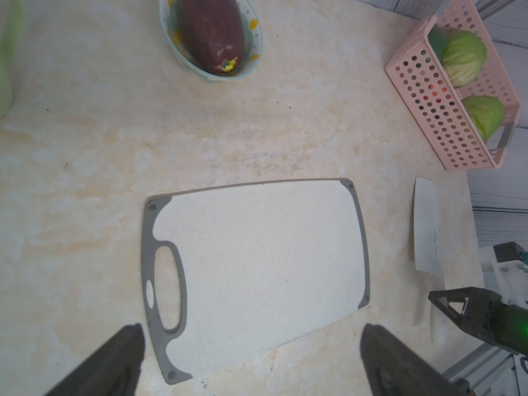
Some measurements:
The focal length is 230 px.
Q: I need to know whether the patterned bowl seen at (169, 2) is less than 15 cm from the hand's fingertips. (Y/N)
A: N
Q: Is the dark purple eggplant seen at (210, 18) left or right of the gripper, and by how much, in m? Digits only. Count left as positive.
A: 0.034
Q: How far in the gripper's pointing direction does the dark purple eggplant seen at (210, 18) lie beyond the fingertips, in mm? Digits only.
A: 236
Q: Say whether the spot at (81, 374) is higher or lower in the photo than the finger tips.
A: lower
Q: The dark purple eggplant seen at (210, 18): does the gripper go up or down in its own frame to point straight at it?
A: up
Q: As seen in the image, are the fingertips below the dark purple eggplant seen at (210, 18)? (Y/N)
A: Y
